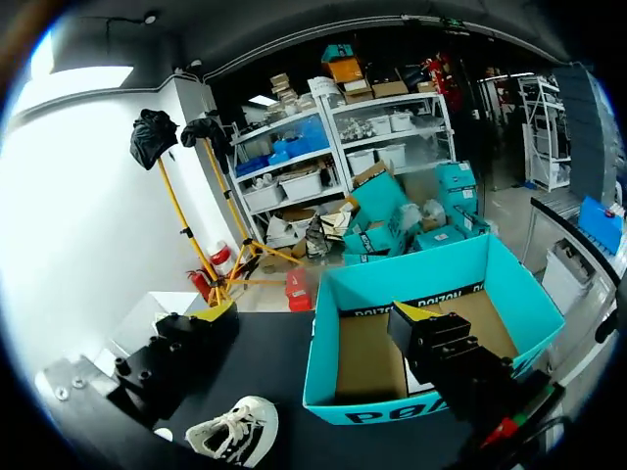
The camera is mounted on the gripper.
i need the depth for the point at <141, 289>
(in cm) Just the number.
120.8

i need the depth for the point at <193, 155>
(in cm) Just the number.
177.1

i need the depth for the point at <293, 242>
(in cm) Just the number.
243.7

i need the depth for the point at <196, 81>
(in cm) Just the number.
174.5

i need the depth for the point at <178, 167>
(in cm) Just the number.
182.3

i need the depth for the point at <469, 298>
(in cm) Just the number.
37.4

